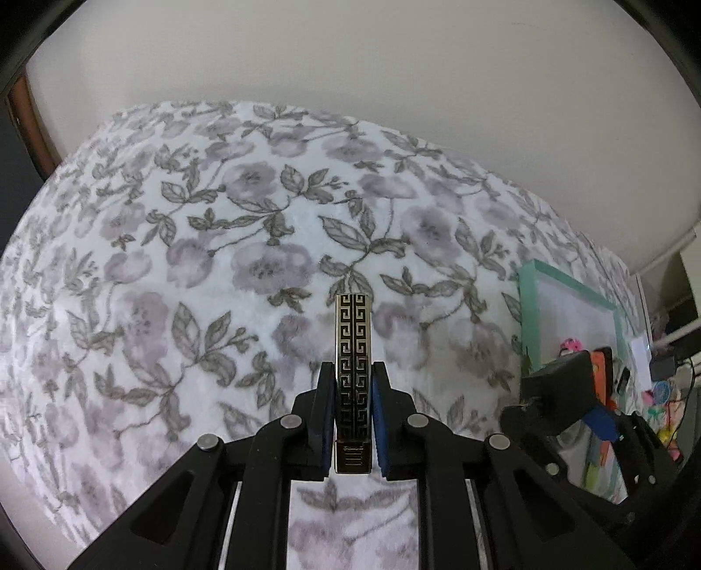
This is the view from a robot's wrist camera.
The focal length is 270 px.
What depth does the camera see the surface at (188, 151) at?
=> 27.7 cm
what depth is the surface at (239, 120) at
=> 31.5 cm
In this picture, how far from the camera is the surface at (184, 220)?
=> 23.6 cm
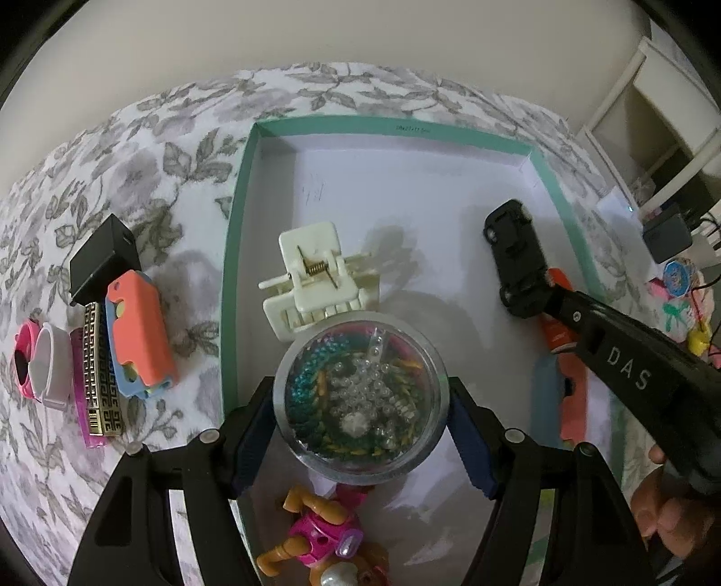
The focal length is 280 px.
What depth does the camera see the surface at (134, 210) at?
=> 15.1 cm
what depth is the surface at (349, 176) at
=> 17.1 cm
In this picture, how far from the camera is the surface at (216, 182)?
=> 16.4 cm
